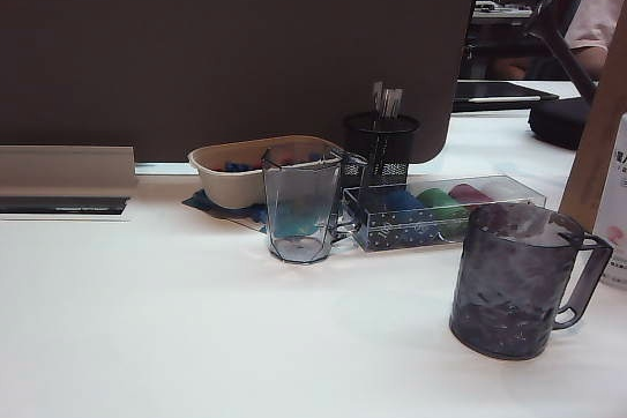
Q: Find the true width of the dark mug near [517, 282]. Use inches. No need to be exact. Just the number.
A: 4
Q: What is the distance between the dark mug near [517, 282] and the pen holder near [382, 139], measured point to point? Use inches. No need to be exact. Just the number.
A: 12
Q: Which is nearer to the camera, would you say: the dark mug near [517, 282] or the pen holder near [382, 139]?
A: dark mug
